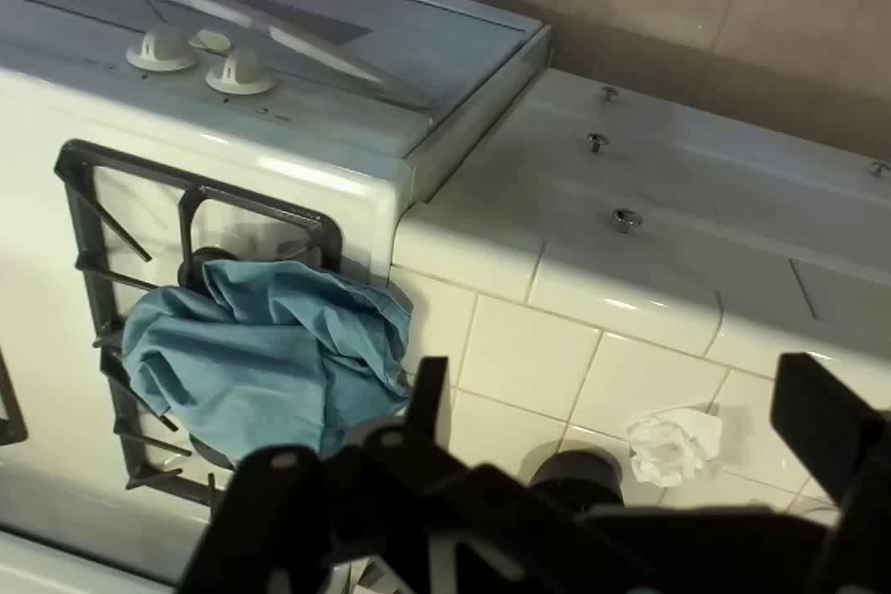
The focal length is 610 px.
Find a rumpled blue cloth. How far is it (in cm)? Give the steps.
Position in the image: (259, 371)
Endpoints: (121, 357), (403, 367)
Size in the image = sqrt((403 - 121)^2 + (367 - 357)^2) = 282 px
Physical size ≈ 24.5 cm
Distance = focal length * physical size / size in the image = 610 * 24.5 / 282 = 53.0 cm
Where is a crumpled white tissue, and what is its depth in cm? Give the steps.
Position in the image: (672, 448)
Endpoints: (630, 454), (721, 440)
Size in the image = sqrt((721 - 630)^2 + (454 - 440)^2) = 92 px
Physical size ≈ 8.5 cm
Distance = focal length * physical size / size in the image = 610 * 8.5 / 92 = 56.4 cm
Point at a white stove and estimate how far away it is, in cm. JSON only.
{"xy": [19, 214], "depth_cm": 56.9}
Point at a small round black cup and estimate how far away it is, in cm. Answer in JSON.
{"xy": [577, 472], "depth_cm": 58.7}
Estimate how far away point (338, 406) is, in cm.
54.2
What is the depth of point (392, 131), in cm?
52.8
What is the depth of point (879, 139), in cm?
124.7
